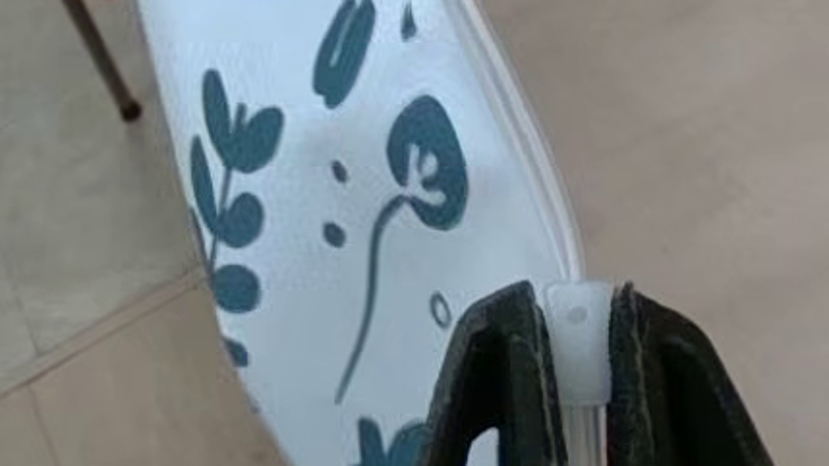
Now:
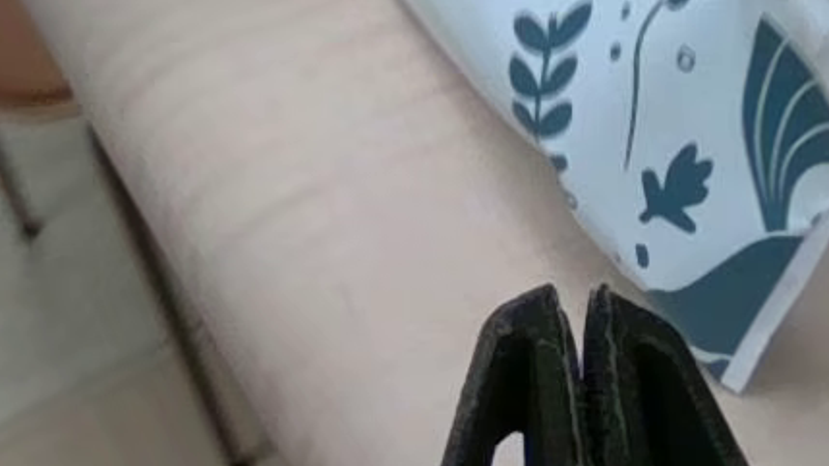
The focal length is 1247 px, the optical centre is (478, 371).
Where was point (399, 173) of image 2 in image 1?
hidden
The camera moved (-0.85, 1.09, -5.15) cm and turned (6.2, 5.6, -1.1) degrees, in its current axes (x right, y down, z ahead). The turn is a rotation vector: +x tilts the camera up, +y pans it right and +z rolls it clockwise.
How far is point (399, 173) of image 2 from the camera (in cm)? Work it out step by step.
Match in image 1: hidden, so can't triangulate
Depth ≈ 33.5 cm
